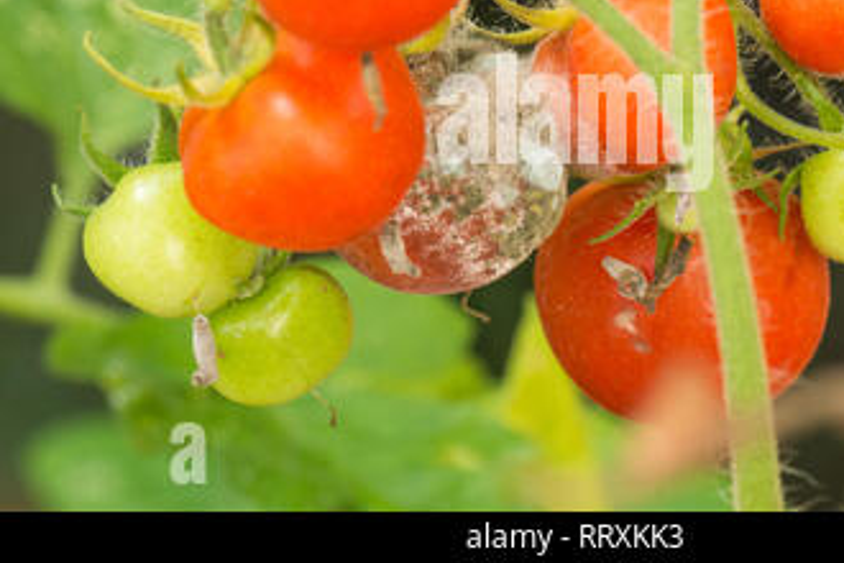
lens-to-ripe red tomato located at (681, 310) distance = 26.5 centimeters
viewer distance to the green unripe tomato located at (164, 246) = 23.5 centimeters
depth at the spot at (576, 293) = 26.8 centimeters
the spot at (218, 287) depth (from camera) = 24.0 centimeters
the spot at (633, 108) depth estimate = 24.0 centimeters
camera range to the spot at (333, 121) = 22.1 centimeters
